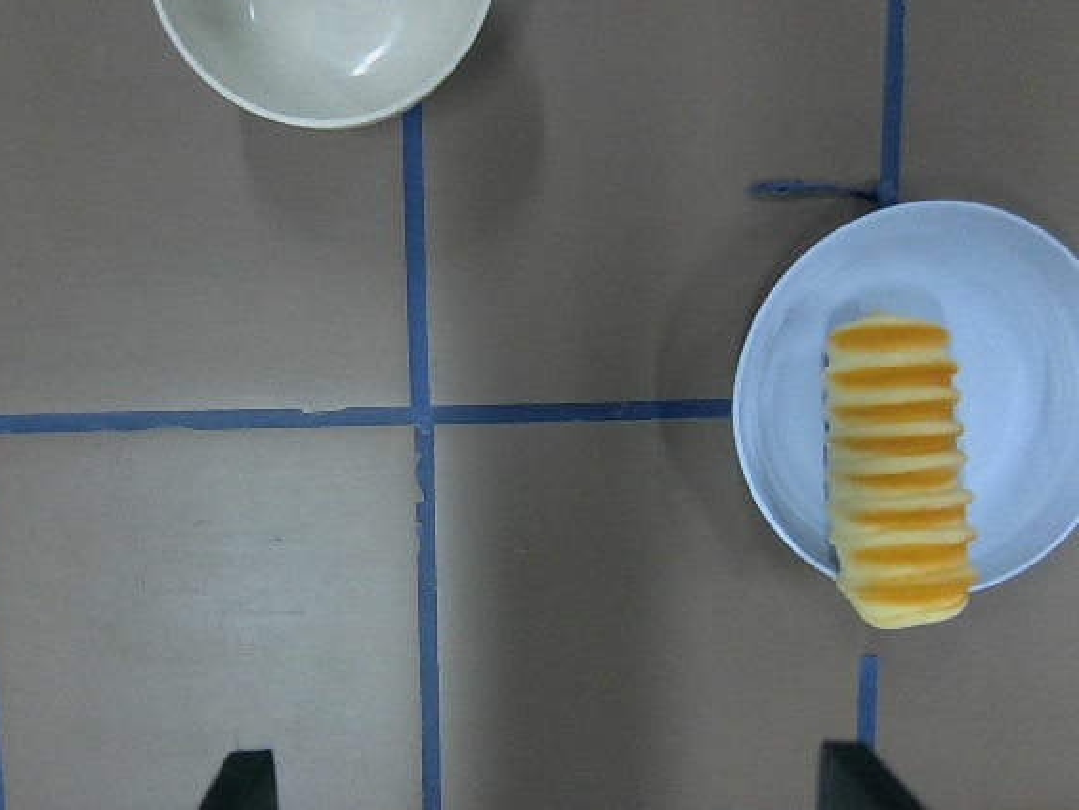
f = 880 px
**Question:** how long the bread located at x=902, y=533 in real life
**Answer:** About 15 cm

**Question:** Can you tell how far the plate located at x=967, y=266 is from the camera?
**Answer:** About 45 cm

